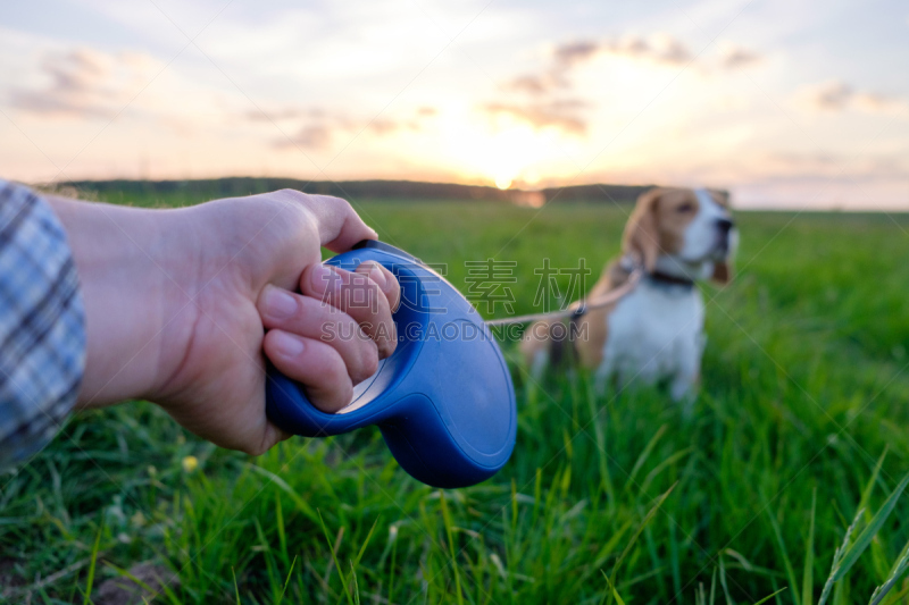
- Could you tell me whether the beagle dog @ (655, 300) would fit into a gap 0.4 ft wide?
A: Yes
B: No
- B
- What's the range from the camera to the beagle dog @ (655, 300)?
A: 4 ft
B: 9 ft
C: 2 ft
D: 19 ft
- A
